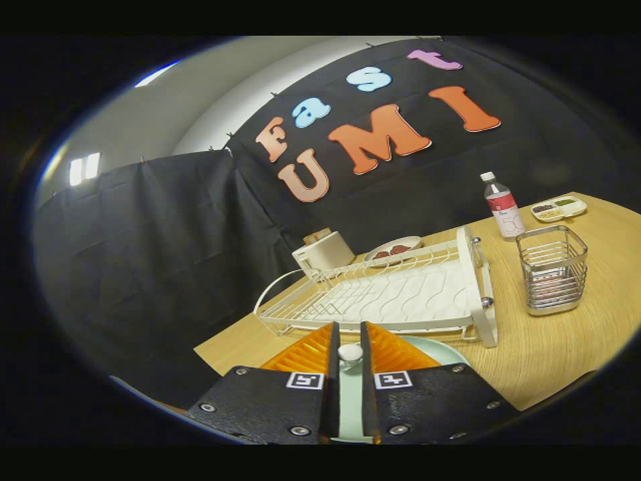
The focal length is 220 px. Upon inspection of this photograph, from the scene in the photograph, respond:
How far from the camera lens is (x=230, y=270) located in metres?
1.060

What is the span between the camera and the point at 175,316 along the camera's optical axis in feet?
2.709

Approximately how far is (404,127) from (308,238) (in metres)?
0.576

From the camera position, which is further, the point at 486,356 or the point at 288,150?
the point at 288,150

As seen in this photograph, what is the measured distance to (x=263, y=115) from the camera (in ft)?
3.137

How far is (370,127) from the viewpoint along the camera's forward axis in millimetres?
689

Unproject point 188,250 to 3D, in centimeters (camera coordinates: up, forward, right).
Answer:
(-5.1, 94.4, -65.7)

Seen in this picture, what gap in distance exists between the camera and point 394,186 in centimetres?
73.0

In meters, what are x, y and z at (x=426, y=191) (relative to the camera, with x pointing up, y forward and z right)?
(0.196, 0.663, 0.357)

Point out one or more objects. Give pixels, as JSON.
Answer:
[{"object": "white spoon handle", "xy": [350, 353]}, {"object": "worktop", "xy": [551, 354]}]

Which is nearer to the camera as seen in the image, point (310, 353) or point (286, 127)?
point (310, 353)

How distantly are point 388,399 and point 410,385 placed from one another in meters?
0.011

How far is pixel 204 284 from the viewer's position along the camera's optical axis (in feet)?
3.154

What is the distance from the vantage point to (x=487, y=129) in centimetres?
44.2

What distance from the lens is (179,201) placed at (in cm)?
95.0

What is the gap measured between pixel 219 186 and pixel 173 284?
63.7 centimetres

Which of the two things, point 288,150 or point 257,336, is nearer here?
point 257,336

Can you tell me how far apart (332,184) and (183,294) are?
90.6cm
